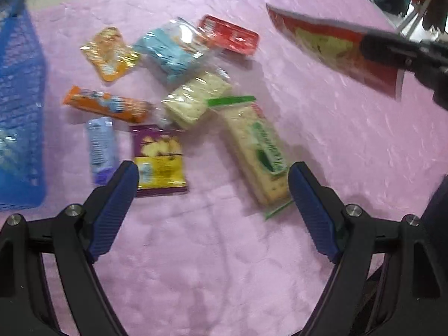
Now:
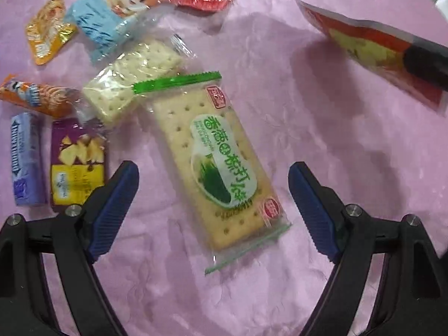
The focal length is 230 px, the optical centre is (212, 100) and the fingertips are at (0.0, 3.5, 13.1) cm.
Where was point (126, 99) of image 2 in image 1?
[201, 110]
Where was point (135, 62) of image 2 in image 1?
[200, 85]
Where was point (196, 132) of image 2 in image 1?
[250, 130]
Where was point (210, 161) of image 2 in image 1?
[260, 147]
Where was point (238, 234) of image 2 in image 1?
[281, 192]
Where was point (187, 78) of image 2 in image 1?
[236, 98]
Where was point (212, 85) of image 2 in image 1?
[253, 104]
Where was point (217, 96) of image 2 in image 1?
[258, 110]
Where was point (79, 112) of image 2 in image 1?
[161, 118]
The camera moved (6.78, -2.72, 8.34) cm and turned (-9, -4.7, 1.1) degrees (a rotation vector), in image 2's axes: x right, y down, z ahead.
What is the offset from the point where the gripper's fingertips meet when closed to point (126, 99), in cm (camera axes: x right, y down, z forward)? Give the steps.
In image 1: (201, 110)
Lens distortion: small
With the camera's turn undone = (201, 110) rotated by (9, 4.7, -1.1) degrees = (220, 74)
Shift in x = 220 - 126 = 94 px
Pixels from centre = 220 - 212 = 8 px
Depth = (focal length · move right - pixels from centre · move ahead) / shift = (230 · 6.78 - 8 · 8.34) / 94 = (1559.4 - 66.72) / 94 = 1492.68 / 94 = 15.9 cm
Right of the camera ≈ -6.2 cm
Down from the camera ≈ -0.1 cm
From the fingertips = (right, down, depth) - fingertips = (-6.2, -0.1, 15.9) - (0.0, 3.5, 13.1) = (-6.2, -3.6, 2.8) cm
Between the fingers? no
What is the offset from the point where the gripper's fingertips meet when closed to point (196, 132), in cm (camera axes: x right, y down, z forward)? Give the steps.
In image 1: (250, 130)
Lens distortion: small
With the camera's turn undone = (250, 130) rotated by (9, 4.7, -1.1) degrees = (270, 93)
Shift in x = 270 - 196 = 74 px
Pixels from centre = 270 - 212 = 58 px
Depth = (focal length · move right - pixels from centre · move ahead) / shift = (230 · 6.78 - 58 · 8.34) / 74 = (1559.4 - 483.72) / 74 = 1075.68 / 74 = 14.5 cm
Right of the camera = (x - centre x) · depth / focal length = (196 - 212) · 14.5 / 230 = -1.0 cm
Down from the camera = (y - centre y) · depth / focal length = (132 - 100) · 14.5 / 230 = 2.0 cm
From the fingertips = (right, down, depth) - fingertips = (-1.0, 2.0, 14.5) - (0.0, 3.5, 13.1) = (-1.0, -1.5, 1.4) cm
Between the fingers? no
